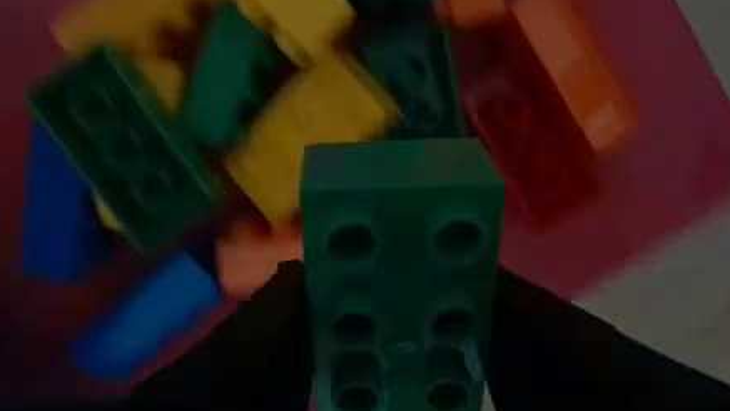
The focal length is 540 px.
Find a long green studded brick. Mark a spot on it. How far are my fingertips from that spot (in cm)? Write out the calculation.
Where the fingertips would meet: pixel (397, 286), depth ≈ 11.0 cm
Long green studded brick: pixel (401, 197), depth ≈ 7.9 cm
Forward = object depth − fingertip depth = 7.9 − 11.0 = -3.1 cm
Right of the fingertips ≈ -0.2 cm
Down from the fingertips ≈ -1.8 cm
Straight-line distance = √(forward² + right² + down²) = √((-3.1)² + (-0.2)² + (-1.8)²) = 3.6 cm
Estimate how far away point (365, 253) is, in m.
0.083
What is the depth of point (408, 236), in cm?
8.2
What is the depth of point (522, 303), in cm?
8.3
